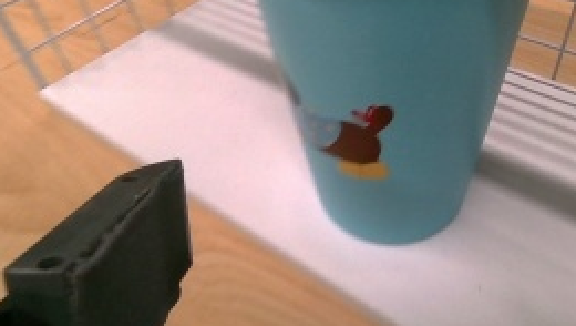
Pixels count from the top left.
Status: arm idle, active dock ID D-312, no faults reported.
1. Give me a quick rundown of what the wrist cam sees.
A blue-green cup with a brown, bird-like cartoon figure on it stands on a white sheet or board over a light wood surface. Thin wire mesh runs along the back, and a dark gripper finger shows at the lower left.
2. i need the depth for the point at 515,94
approx. 24.1 cm
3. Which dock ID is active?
D-312
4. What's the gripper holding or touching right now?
Nothing that I can see
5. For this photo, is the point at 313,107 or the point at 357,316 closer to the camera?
the point at 313,107
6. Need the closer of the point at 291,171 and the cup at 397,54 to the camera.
the cup at 397,54
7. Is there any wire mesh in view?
Yes, there's wire mesh along the back of the scene.
